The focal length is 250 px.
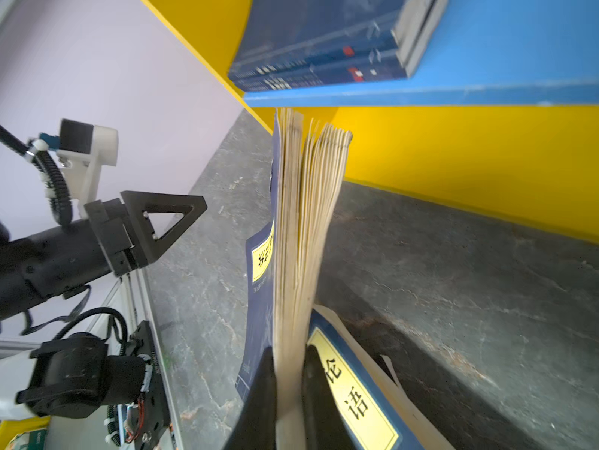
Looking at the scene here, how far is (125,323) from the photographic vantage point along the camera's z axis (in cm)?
44.7

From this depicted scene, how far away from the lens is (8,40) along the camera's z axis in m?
0.370

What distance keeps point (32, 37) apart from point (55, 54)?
1.22 inches

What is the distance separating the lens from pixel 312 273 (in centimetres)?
9.0

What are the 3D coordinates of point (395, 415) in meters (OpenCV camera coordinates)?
(0.056, 0.105, 0.155)

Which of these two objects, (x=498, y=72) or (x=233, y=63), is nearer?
(x=498, y=72)

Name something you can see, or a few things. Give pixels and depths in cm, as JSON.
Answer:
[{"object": "navy book", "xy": [303, 218], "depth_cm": 9.1}]

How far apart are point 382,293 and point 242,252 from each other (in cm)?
22.7

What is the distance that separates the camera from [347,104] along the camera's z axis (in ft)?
0.611

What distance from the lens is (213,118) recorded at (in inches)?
23.29

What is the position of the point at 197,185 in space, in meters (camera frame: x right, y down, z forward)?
(-0.243, -0.090, 0.586)

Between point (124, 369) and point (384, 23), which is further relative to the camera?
point (124, 369)

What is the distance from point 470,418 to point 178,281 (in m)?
0.460

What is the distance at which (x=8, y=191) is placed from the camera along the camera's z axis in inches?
17.51

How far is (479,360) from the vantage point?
19.9 centimetres

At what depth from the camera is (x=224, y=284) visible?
398mm

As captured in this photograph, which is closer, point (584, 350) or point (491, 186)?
point (584, 350)

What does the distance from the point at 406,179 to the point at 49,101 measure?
0.609 metres
